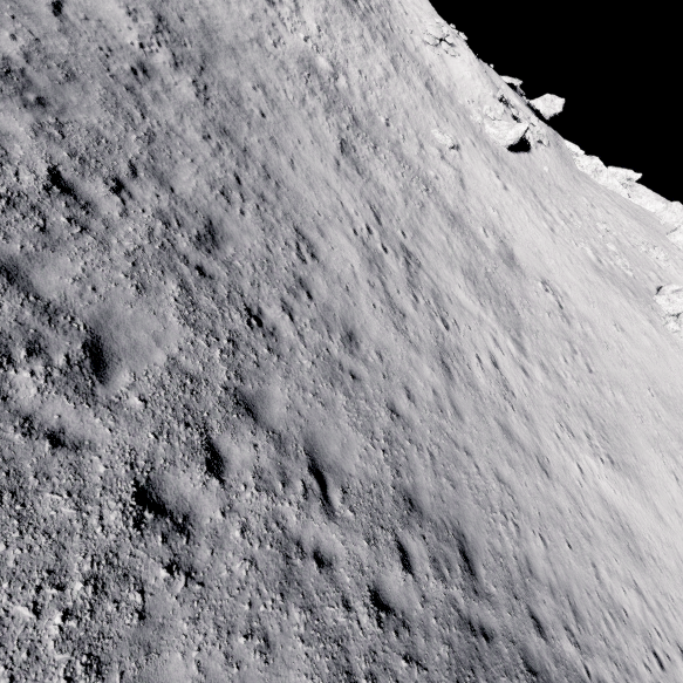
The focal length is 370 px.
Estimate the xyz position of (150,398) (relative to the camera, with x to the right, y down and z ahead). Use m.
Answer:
(-2.90, 0.87, 5.76)

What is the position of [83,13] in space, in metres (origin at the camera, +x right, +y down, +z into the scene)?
(-6.84, -8.72, 9.97)

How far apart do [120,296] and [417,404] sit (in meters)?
7.40

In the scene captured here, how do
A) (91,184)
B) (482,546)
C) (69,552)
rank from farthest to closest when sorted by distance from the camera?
1. (482,546)
2. (91,184)
3. (69,552)

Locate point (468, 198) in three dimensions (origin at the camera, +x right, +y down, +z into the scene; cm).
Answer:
(767, -867, 2245)

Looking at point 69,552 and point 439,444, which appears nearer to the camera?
point 69,552

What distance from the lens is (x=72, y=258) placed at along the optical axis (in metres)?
6.18

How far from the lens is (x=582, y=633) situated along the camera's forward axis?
929cm

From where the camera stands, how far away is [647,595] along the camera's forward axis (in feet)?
38.9

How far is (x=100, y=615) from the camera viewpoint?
4149mm

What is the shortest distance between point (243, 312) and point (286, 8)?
2098 centimetres

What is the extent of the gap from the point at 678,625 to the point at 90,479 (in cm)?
1735

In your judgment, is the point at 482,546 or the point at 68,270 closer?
the point at 68,270

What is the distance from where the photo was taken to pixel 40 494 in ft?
14.4

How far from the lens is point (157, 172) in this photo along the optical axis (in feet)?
28.2

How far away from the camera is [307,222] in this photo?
11805 mm

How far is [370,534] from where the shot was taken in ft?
22.9

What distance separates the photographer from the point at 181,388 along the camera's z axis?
6.16 metres

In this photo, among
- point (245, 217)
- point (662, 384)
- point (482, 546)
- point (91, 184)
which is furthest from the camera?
point (662, 384)

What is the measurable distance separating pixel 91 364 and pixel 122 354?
449mm

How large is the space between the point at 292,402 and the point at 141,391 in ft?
8.97

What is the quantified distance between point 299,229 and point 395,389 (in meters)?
5.54

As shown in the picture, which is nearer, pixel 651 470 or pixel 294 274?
pixel 294 274
